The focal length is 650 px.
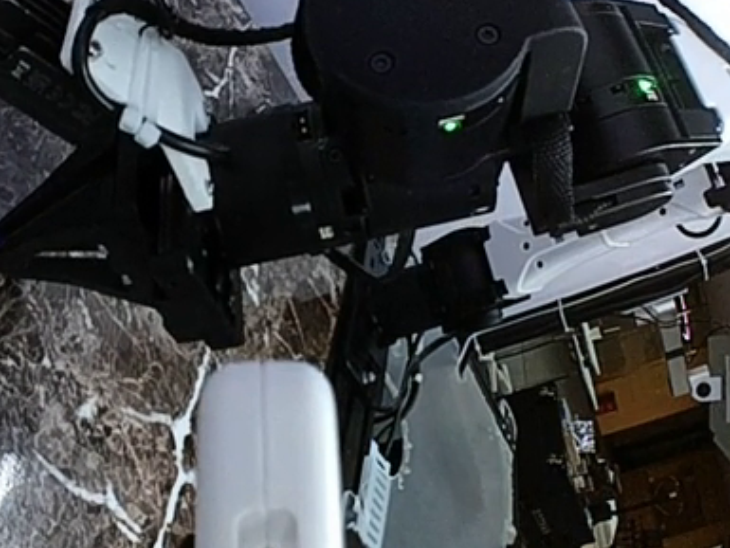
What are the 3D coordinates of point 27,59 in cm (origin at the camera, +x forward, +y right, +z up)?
(15.4, -9.1, 5.8)

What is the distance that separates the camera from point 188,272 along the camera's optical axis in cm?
20.8

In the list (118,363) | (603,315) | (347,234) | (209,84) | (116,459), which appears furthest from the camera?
(603,315)

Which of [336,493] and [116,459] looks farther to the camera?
[116,459]

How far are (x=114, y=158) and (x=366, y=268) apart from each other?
426 millimetres

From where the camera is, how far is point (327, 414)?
0.075 m

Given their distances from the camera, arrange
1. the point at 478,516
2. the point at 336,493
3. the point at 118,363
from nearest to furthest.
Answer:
the point at 336,493
the point at 118,363
the point at 478,516

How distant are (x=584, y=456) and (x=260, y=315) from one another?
12.547 ft

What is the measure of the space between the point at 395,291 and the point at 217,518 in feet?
1.774

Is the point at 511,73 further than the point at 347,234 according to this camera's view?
No

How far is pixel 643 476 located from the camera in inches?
176.62

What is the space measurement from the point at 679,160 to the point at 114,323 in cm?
26.8

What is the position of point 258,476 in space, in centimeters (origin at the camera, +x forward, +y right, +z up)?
(6.9, -1.1, -2.3)

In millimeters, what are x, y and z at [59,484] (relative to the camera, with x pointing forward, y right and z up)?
(247, -126, -93)

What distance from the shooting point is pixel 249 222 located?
0.224 m

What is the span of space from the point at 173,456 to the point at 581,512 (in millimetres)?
3702

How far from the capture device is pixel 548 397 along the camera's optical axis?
3.824m

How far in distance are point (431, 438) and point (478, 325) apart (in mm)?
188

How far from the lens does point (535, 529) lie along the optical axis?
11.708 feet

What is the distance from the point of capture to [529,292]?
1.732 feet

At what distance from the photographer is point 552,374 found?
4374 mm

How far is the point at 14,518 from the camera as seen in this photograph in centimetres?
22.0

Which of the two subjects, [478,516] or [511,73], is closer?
[511,73]
